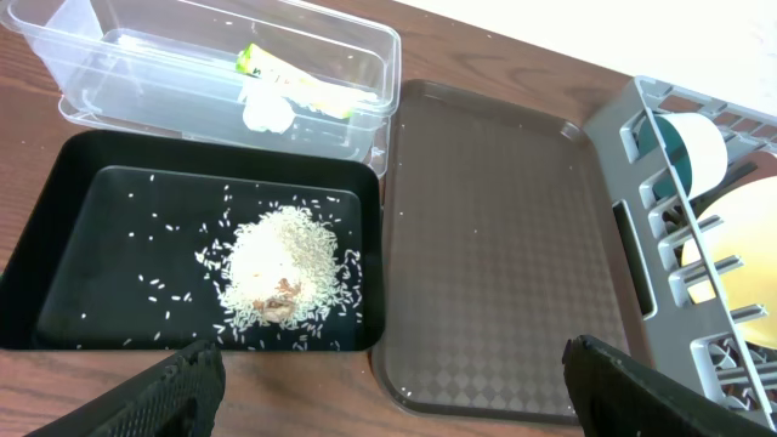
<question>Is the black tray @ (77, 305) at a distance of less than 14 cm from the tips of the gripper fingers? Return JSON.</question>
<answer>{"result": false}</answer>
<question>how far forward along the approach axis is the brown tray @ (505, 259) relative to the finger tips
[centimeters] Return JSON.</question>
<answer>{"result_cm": 30}</answer>
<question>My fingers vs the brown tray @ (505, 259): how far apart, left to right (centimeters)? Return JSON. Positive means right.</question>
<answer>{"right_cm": 12}</answer>
